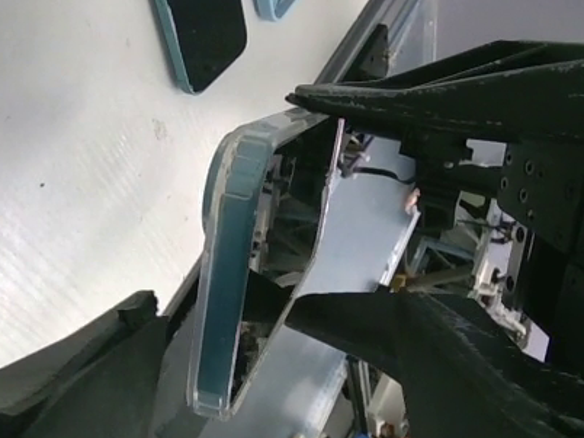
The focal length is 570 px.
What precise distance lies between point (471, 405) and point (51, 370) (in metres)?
0.067

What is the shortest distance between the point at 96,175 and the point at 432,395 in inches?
9.61

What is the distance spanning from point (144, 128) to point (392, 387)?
96.1 cm

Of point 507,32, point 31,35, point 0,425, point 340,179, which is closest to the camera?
point 0,425

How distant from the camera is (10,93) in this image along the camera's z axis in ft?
0.810

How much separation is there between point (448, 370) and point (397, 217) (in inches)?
35.05

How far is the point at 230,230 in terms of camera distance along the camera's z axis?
0.130 meters

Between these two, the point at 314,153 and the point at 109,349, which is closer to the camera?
the point at 109,349

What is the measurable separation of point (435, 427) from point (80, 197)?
242 millimetres

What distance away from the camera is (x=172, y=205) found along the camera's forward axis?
380 mm

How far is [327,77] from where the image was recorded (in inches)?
21.65

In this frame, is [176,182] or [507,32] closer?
[176,182]

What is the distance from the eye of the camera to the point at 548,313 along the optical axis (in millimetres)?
194

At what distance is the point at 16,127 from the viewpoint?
0.253 meters

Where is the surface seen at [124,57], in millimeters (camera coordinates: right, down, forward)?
(-90, -86, 304)

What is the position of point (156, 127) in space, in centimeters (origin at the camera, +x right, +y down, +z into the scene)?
(-8.2, -5.5, 34.2)

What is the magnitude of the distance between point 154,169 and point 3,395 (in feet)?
0.932

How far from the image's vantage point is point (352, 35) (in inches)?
23.08

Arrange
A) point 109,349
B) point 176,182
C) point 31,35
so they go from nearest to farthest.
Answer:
point 109,349
point 31,35
point 176,182

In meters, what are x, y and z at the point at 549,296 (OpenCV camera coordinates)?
(0.089, 0.027, 0.196)

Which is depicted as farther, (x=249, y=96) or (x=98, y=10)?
(x=249, y=96)

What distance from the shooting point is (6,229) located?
262mm

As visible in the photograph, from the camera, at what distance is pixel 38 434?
0.235ft
